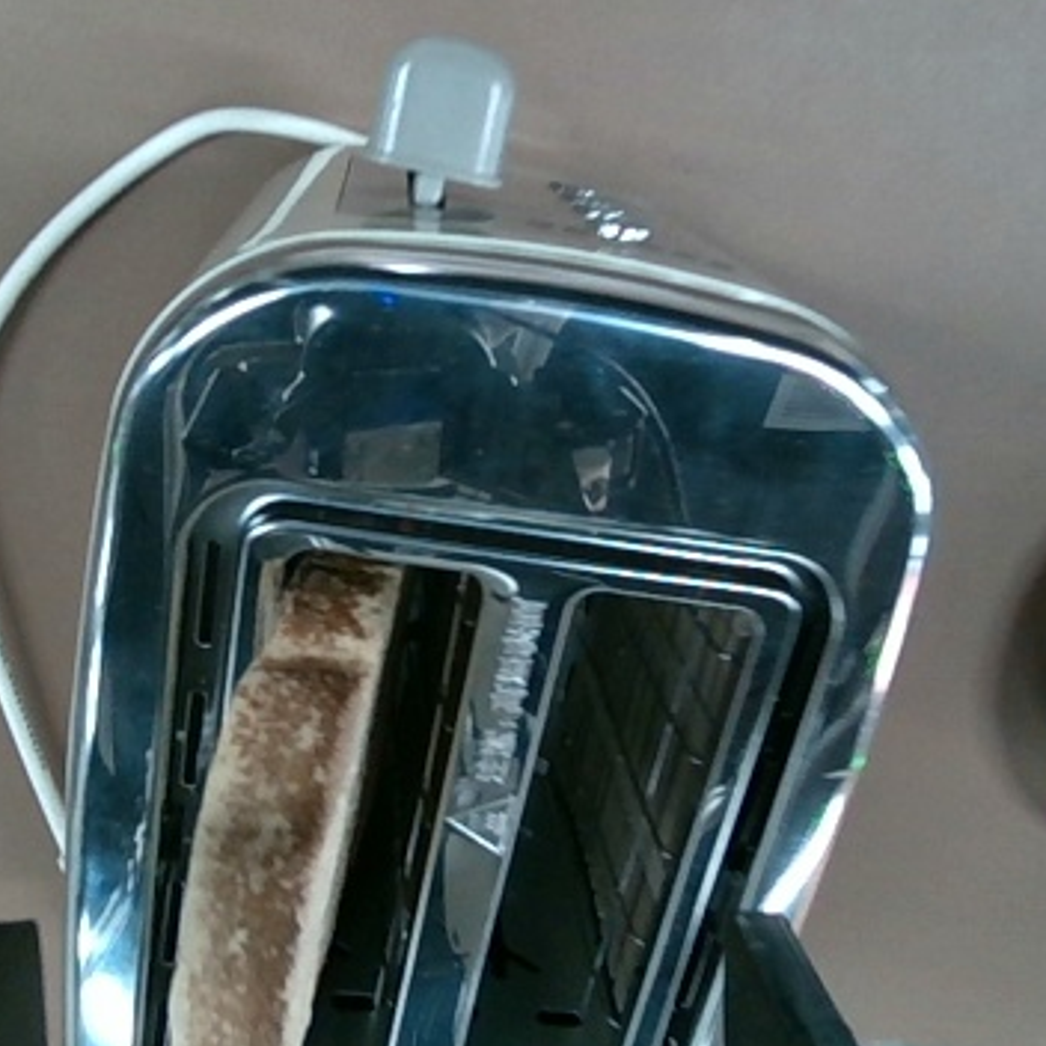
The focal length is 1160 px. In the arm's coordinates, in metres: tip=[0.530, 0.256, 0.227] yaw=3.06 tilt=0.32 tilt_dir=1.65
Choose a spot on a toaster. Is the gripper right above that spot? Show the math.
Toaster: at (637, 476)
Going straight down, the gripper lands at: (390, 708)
Offset right in the image ≈ 0.044 m
Offset up in the image ≈ 0.047 m
Image right, in the arm's axes = (cos(yaw), sin(yaw)) = (cos(3.06), sin(3.06)) = (-0.997, 0.082)
Image up, in the arm's axes = (-sin(yaw), cos(yaw)) = (-0.082, -0.997)
Move = offset right × image right + offset up × image up = 0.044 × (-0.997, 0.082) + 0.047 × (-0.082, -0.997) = (-0.048, -0.043) m
New position = tip + move = (0.530, 0.256) + (-0.048, -0.043) = (0.482, 0.213) m
Distance to move = √((-0.048)² + (-0.043)²) = 0.064 m
Lined up (within 0.02 m)? 0.064 ≥ 0.02, so no
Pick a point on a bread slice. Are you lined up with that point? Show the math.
Bread slice: at (292, 744)
Going straight down, the gripper lands at: (390, 708)
Offset right in the image ≈ -0.015 m
Offset up in the image ≈ 0.018 m (measured in the arm's xy plane; from this camera angle, the point appears below the landing spot)
Image right, in the arm's axes = (cos(yaw), sin(yaw)) = (cos(3.06), sin(3.06)) = (-0.997, 0.082)
Image up, in the arm's axes = (-sin(yaw), cos(yaw)) = (-0.082, -0.997)
Move = offset right × image right + offset up × image up = -0.015 × (-0.997, 0.082) + 0.018 × (-0.082, -0.997) = (0.013, -0.019) m
New position = tip + move = (0.530, 0.256) + (0.013, -0.019) = (0.543, 0.237) m
Distance to move = √(0.013² + (-0.019)²) = 0.023 m
Lined up (within 0.02 m)? 0.023 ≥ 0.02, so no
